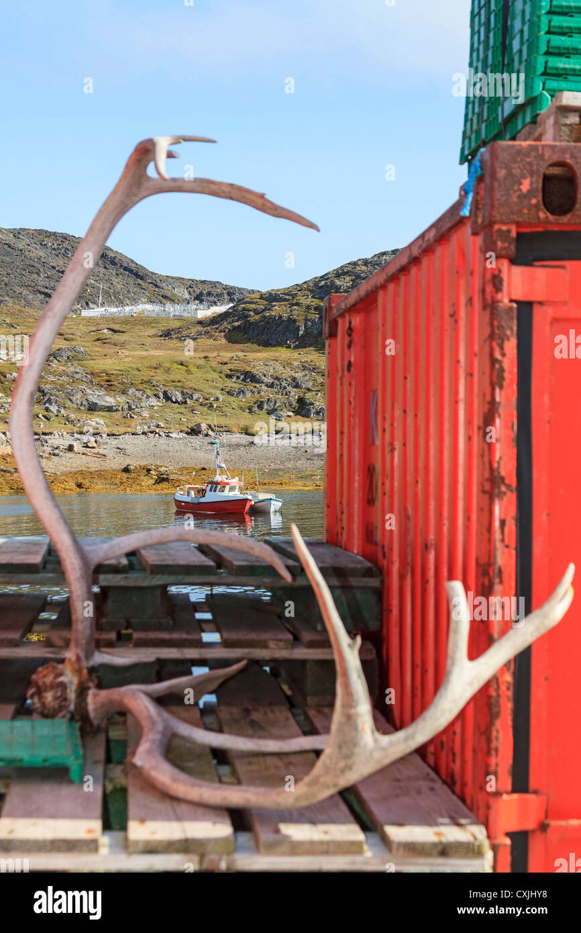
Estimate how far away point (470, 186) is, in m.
3.498
